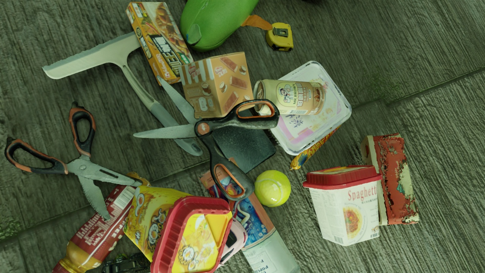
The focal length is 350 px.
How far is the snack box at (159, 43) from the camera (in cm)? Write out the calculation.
Opposite edges: (141, 2), (179, 82)
Real span across the line of sight ≈ 15.8 cm
Span in the image = sqrt((179 - 141)^2 + (82 - 2)^2) = 89 px
Depth = focal length * real span / span in the image = 350 * 15.8 / 89 = 62.1 cm
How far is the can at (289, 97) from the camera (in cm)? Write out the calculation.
Opposite edges: (254, 96), (324, 96)
Real span across the line of sight ≈ 12.3 cm
Span in the image = 324 - 254 = 70 px
Depth = focal length * real span / span in the image = 350 * 12.3 / 70 = 61.5 cm
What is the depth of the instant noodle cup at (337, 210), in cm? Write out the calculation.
Opposite edges: (343, 166), (343, 245)
Real span across the line of sight ≈ 14.3 cm
Span in the image = 245 - 166 = 79 px
Depth = focal length * real span / span in the image = 350 * 14.3 / 79 = 63.4 cm
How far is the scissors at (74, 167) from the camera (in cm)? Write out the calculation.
Opposite edges: (17, 138), (108, 220)
Real span across the line of sight ≈ 18.6 cm
Span in the image = sqrt((108 - 17)^2 + (220 - 138)^2) = 122 px
Depth = focal length * real span / span in the image = 350 * 18.6 / 122 = 53.4 cm
